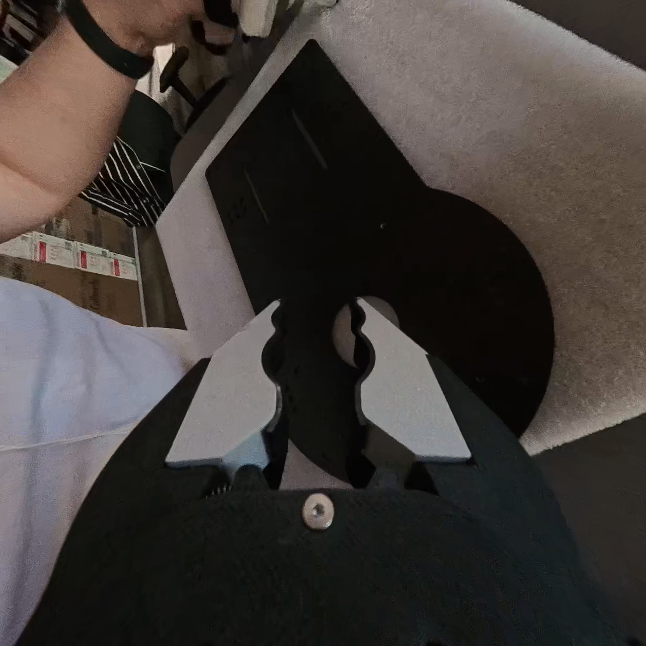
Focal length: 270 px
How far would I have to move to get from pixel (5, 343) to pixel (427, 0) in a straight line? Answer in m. 0.359m.
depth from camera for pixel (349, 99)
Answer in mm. 170mm.
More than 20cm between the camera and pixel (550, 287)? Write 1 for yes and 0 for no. 0
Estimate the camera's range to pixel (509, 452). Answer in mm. 64mm.
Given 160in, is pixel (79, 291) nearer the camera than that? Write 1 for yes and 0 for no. 1
